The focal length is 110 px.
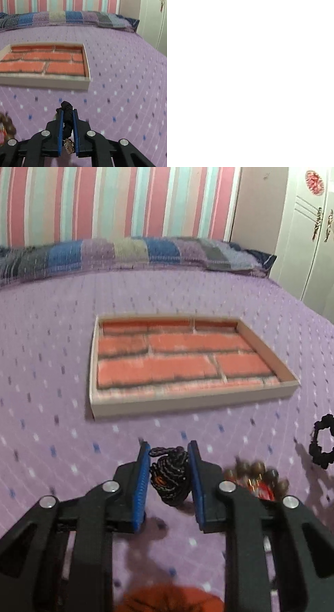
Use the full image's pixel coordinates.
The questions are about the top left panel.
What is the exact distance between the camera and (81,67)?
0.333 metres

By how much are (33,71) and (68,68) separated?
0.346ft

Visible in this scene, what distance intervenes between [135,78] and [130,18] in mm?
1165

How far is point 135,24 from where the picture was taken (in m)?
1.001

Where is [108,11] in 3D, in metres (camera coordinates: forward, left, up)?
(1.402, -0.452, 1.126)

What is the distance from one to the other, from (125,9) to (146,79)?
4.694ft

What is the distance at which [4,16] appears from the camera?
40.43 inches

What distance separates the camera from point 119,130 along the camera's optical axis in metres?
0.175

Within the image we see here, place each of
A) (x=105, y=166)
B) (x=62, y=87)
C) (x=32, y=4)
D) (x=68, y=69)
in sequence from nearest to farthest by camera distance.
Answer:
(x=105, y=166) < (x=62, y=87) < (x=68, y=69) < (x=32, y=4)

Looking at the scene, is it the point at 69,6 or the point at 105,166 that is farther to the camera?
the point at 69,6

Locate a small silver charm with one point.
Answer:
(68, 145)

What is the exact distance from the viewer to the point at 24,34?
0.638 m

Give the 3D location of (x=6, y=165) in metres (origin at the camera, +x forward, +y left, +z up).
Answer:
(0.034, 0.039, -0.045)

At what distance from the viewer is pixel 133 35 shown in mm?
935

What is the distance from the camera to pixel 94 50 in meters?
0.460

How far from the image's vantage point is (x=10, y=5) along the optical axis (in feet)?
3.553

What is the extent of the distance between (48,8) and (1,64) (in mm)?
1460

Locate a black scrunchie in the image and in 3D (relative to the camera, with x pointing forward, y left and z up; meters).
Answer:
[67, 114], at (0.107, 0.016, -0.032)

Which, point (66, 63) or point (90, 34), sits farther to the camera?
point (90, 34)
